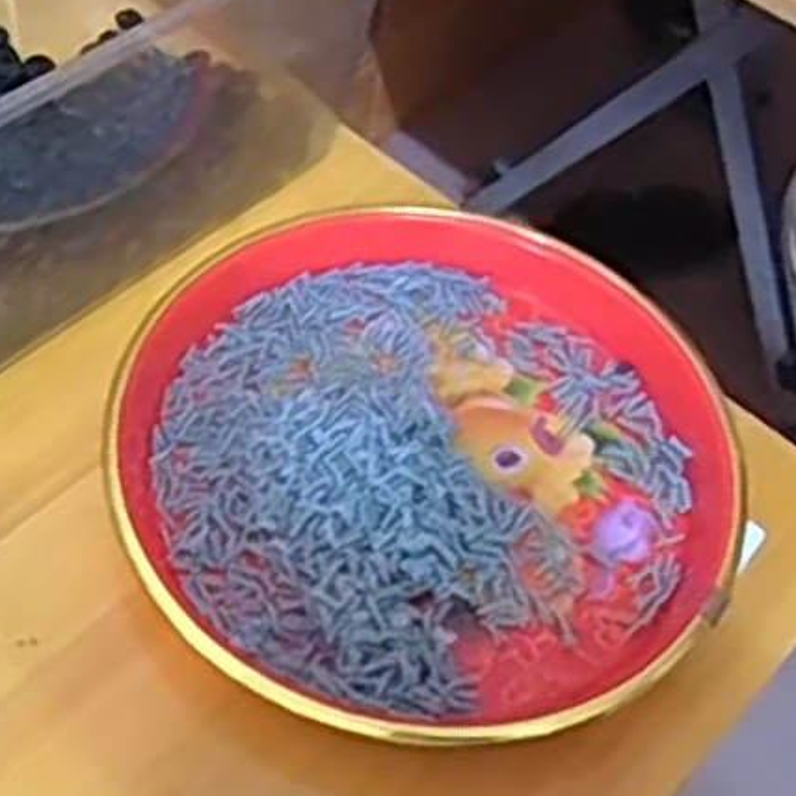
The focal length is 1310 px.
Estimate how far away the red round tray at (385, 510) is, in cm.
48.8
